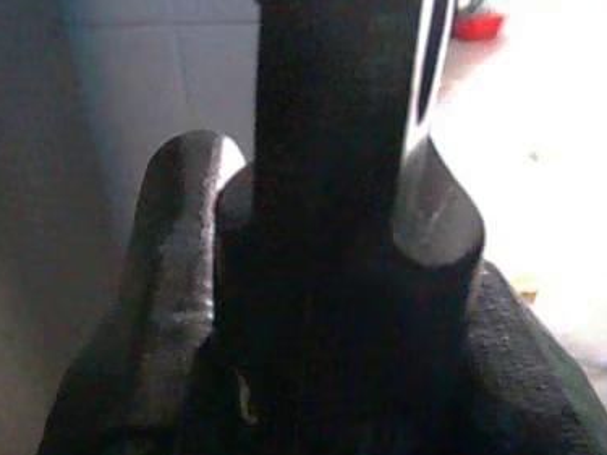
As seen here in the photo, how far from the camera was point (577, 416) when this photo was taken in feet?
0.196

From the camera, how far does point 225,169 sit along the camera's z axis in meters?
0.090

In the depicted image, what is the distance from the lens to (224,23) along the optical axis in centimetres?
70.3

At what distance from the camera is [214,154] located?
90 millimetres

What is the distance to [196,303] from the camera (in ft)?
0.212

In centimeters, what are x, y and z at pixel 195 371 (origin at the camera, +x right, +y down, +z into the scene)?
(-1.0, 1.3, 6.0)

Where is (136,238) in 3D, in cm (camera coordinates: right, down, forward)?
(-2.0, 0.1, 7.7)

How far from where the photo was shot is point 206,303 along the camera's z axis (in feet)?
0.214

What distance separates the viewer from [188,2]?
27.43 inches

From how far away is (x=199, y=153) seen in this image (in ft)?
0.296

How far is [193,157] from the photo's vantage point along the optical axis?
0.089 metres
